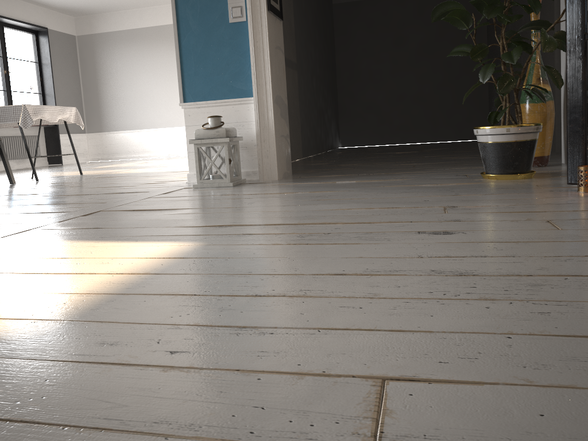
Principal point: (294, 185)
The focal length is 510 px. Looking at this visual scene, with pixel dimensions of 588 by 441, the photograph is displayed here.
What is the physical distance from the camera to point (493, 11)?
105 inches

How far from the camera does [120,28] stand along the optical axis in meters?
10.3

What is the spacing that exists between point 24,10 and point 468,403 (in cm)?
1055

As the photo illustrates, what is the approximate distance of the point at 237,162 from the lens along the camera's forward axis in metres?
3.55

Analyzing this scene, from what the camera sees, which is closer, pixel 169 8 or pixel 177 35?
pixel 177 35

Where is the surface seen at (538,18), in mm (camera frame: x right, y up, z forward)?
(1573, 1080, 3271)

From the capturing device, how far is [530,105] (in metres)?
3.28

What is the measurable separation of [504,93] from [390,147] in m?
5.31

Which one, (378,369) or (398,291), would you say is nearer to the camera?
(378,369)

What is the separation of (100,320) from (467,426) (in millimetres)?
682

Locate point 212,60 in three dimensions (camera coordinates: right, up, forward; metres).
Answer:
(-0.58, 0.90, 3.65)

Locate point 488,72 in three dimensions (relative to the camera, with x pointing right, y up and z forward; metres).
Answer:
(1.04, 0.61, 2.72)

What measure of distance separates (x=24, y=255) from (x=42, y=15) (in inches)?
378

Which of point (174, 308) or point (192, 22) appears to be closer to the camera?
point (174, 308)

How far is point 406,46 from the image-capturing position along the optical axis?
9056mm

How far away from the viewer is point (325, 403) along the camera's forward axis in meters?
0.61

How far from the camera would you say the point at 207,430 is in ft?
1.88

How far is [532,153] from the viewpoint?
9.06ft

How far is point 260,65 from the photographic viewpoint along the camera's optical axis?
11.6 ft

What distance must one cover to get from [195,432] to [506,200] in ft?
5.93

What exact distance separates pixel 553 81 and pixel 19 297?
2.56 metres

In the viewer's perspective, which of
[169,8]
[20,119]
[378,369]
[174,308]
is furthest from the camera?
[169,8]

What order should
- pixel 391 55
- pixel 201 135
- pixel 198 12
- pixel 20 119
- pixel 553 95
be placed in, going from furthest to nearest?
pixel 391 55
pixel 20 119
pixel 553 95
pixel 198 12
pixel 201 135
